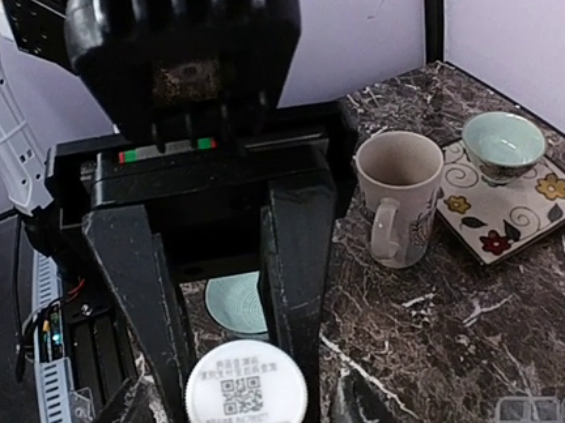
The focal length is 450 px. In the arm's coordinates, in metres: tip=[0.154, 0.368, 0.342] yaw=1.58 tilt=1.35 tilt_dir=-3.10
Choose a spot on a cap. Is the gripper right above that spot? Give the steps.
Cap: at (245, 398)
Going straight down, the gripper lands at: (243, 398)
Gap right in the picture ≈ 0.002 m
Gap up in the picture ≈ -0.004 m
Picture right, in the arm's axes = (cos(yaw), sin(yaw)) = (cos(1.58), sin(1.58)) = (-0.009, 1.000)
Picture up, in the arm's axes = (-sin(yaw), cos(yaw)) = (-1.000, -0.009)
Move = gap right × picture right + gap up × picture up = 0.002 × (-0.009, 1.000) + (-0.004) × (-1.000, -0.009) = (0.004, 0.002) m
Target = tip + move = (0.154, 0.368) + (0.004, 0.002) = (0.158, 0.370) m
Distance to move = √(0.004² + 0.002²) = 0.004 m
Lined up (within 0.02 m)? 0.004 < 0.02, so yes
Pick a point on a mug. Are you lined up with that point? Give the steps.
Mug: at (400, 196)
Going straight down, the gripper lands at: (243, 398)
Gap right in the picture ≈ 0.116 m
Gap up in the picture ≈ 0.265 m
Picture right, in the arm's axes = (cos(yaw), sin(yaw)) = (cos(1.58), sin(1.58)) = (-0.009, 1.000)
Picture up, in the arm's axes = (-sin(yaw), cos(yaw)) = (-1.000, -0.009)
Move = gap right × picture right + gap up × picture up = 0.116 × (-0.009, 1.000) + 0.265 × (-1.000, -0.009) = (-0.266, 0.114) m
Target = tip + move = (0.154, 0.368) + (-0.266, 0.114) = (-0.112, 0.482) m
Distance to move = √((-0.266)² + 0.114²) = 0.289 m
Lined up (within 0.02 m)? 0.289 ≥ 0.02, so no
